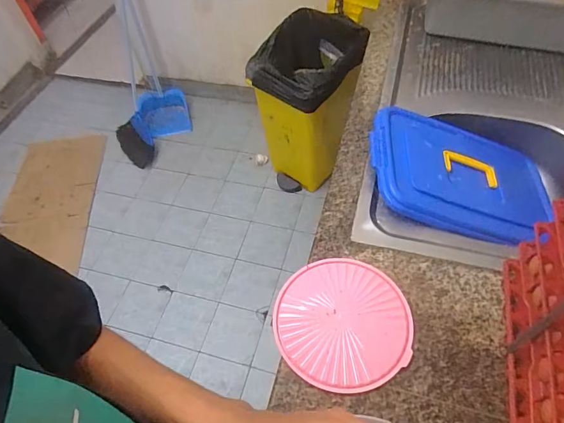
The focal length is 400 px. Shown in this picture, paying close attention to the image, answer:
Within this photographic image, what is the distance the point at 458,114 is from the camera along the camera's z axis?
0.933 meters

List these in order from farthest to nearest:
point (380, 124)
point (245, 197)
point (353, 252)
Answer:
1. point (245, 197)
2. point (380, 124)
3. point (353, 252)

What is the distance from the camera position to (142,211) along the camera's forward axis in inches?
73.14

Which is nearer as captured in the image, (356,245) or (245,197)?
(356,245)

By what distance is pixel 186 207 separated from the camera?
6.071ft

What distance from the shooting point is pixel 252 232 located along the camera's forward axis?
1765 mm

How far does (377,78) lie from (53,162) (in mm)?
1727

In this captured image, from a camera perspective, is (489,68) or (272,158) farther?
(272,158)

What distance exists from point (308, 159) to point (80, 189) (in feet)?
3.643

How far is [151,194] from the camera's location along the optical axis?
6.229 feet

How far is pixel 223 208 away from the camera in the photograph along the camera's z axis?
6.043ft

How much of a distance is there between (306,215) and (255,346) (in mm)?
622

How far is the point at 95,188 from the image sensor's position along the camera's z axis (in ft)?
6.286

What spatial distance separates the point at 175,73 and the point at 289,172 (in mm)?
947

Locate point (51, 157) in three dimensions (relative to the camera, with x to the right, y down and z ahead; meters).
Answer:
(-1.170, -0.273, 2.005)

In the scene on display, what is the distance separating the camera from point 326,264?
0.686 meters

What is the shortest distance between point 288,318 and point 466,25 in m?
0.899

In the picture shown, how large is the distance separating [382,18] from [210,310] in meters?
1.170

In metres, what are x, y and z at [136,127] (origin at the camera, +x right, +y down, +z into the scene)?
(-0.761, -0.437, 2.069)

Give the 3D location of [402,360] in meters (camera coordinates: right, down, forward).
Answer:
(0.175, 0.217, 0.585)

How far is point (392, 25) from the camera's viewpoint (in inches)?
44.04

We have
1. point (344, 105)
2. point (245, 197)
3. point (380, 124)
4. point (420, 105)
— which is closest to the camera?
point (380, 124)

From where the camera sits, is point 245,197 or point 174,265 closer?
point 174,265
